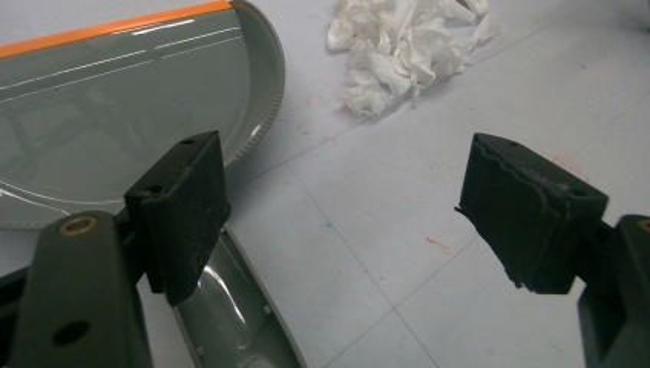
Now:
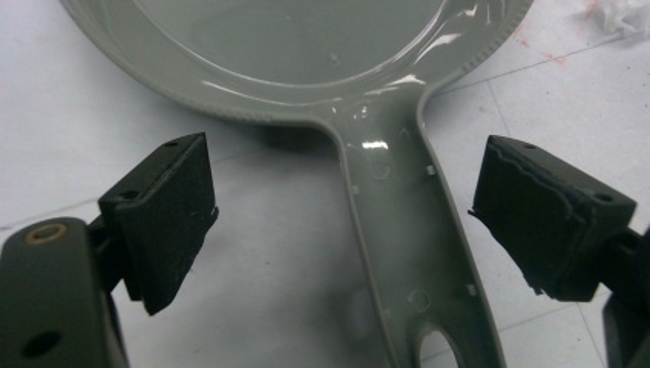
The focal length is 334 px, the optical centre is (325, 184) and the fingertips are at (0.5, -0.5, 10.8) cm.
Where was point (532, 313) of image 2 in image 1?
[363, 329]
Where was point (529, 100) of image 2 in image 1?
[319, 169]
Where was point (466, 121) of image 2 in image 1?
[276, 194]
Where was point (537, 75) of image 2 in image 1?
[321, 152]
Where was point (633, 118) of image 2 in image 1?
[391, 166]
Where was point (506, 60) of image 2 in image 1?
[296, 146]
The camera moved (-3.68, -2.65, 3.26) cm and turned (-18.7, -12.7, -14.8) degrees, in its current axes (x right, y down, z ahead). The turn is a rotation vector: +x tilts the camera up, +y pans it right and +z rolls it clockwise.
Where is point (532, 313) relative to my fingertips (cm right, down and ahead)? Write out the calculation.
In image 1: (363, 329)
Lens distortion: small
Without the rotation = (363, 329) rotated by (18.7, 12.7, 14.8) degrees = (411, 229)
Shift in x = 411 − 532 = -121 px
Pixels from centre = 411 − 325 = 86 px
Depth = (focal length × move right − pixels from centre × move ahead) / shift = (334 × (-3.68) − 86 × 3.26) / (-121) = (-1229.12 − 280.36) / (-121) = -1509.48 / (-121) = 12.5 cm
Right of the camera ≈ 7.9 cm
Down from the camera ≈ 4.9 cm
Offset = (right, down, depth) − fingertips = (7.9, 4.9, 12.5) − (0.5, -0.5, 10.8) = (7.4, 5.4, 1.7) cm
Between the fingers? no
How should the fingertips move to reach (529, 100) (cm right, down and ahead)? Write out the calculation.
In image 1: (319, 169)
Lens distortion: small
Without the rotation = (319, 169) rotated by (18.7, 12.7, 14.8) degrees = (416, 62)
Shift in x = 416 − 529 = -113 px
Pixels from centre = 416 − 325 = 91 px
Depth = (focal length × move right − pixels from centre × move ahead) / shift = (334 × (-3.68) − 91 × 3.26) / (-113) = (-1229.12 − 296.66) / (-113) = -1525.78 / (-113) = 13.5 cm
Right of the camera ≈ 8.4 cm
Down from the camera ≈ -3.4 cm
Offset = (right, down, depth) − fingertips = (8.4, -3.4, 13.5) − (0.5, -0.5, 10.8) = (7.9, -2.9, 2.7) cm
Between the fingers? no
